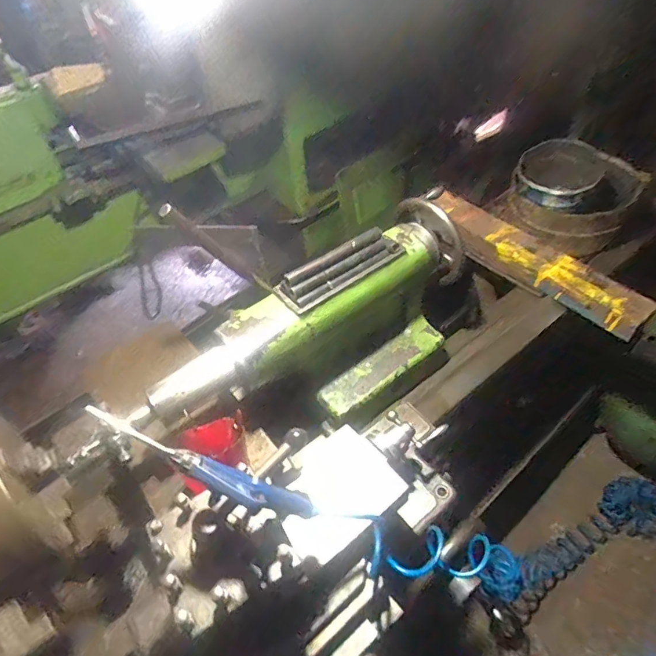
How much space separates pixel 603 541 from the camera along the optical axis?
61.54 inches

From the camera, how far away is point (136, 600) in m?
0.82

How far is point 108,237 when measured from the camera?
1.98 m

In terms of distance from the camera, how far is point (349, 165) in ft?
6.53

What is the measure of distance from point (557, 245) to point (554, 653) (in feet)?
3.90

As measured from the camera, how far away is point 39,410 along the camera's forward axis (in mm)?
1867

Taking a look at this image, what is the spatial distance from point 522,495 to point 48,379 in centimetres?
200.9

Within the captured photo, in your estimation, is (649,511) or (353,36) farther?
(649,511)

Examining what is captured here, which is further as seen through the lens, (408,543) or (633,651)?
(633,651)

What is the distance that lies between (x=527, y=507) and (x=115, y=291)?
2.01m

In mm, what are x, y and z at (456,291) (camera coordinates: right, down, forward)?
(368, -107, 1299)

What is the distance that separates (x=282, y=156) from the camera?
5.638ft

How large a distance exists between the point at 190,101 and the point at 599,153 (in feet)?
4.63

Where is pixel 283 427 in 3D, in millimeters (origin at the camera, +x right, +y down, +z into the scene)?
(-107, 240, 1099)

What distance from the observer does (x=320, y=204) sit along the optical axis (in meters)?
2.09

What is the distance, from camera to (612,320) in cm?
106.9

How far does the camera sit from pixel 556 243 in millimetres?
1325

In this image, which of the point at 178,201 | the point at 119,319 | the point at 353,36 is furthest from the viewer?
the point at 119,319

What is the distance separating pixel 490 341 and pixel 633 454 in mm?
911

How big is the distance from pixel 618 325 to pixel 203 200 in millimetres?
1563

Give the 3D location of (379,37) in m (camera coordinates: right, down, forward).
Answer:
(0.137, -0.780, 1.192)

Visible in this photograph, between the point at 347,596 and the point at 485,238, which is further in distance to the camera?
the point at 485,238

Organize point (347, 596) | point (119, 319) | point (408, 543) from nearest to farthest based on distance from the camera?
point (347, 596) → point (408, 543) → point (119, 319)
